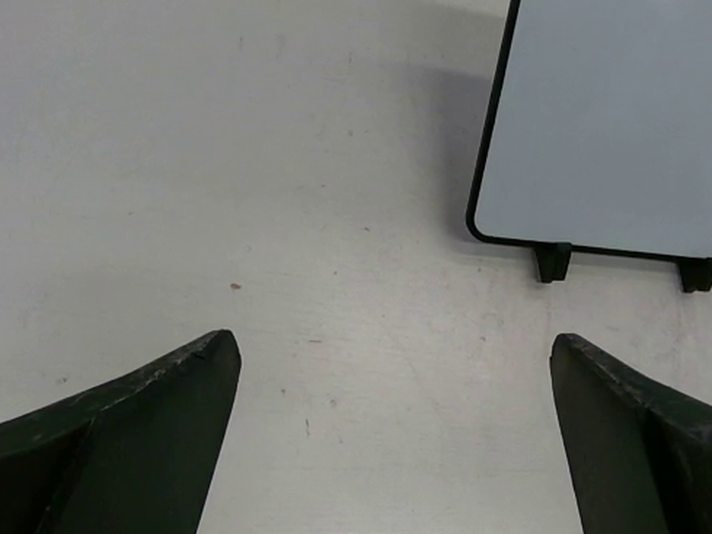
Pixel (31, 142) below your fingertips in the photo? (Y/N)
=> N
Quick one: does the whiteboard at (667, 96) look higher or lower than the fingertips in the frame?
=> higher
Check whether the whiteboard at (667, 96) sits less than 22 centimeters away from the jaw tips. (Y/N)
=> N
